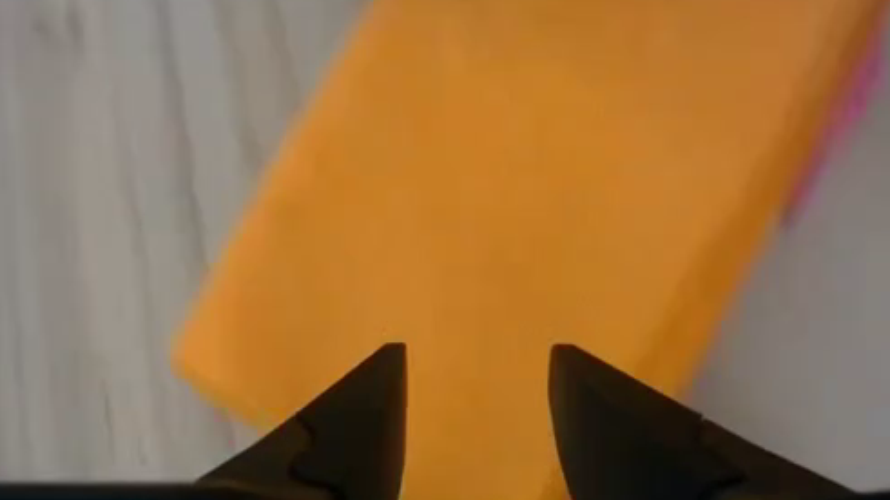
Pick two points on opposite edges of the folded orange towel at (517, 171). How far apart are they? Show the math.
Actual span ≈ 14.9 cm
Edges: (336, 68), (731, 294)
Apparent span = √((731 - 336)² + (294 - 68)²) = 455 px
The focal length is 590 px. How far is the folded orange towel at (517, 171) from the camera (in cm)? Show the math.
Depth = focal length × actual span / apparent span = 590 × 14.9 / 455 = 19.3 cm
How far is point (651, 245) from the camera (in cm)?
16.9
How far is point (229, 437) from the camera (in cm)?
20.9
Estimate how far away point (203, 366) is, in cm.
20.3
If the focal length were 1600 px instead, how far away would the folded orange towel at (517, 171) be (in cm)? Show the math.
Depth = focal length × actual span / apparent span = 1600 × 14.9 / 455 = 52.4 cm
